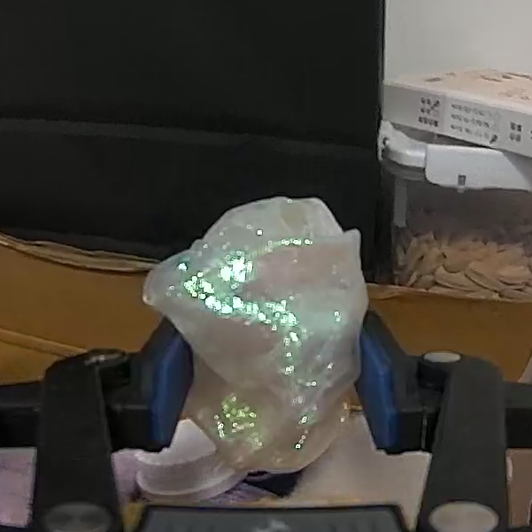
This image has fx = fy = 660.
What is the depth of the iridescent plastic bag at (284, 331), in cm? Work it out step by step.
Real size ≈ 3.6 cm
Endpoints: (196, 364), (367, 302)
Size in pixels = √((367 − 196)² + (364 − 302)²) = 182 px
Depth = focal length × real size / size in pixels = 660 × 3.6 / 182 = 13.1 cm
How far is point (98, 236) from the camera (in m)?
0.34
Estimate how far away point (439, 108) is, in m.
0.31
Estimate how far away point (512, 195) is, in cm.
30.4
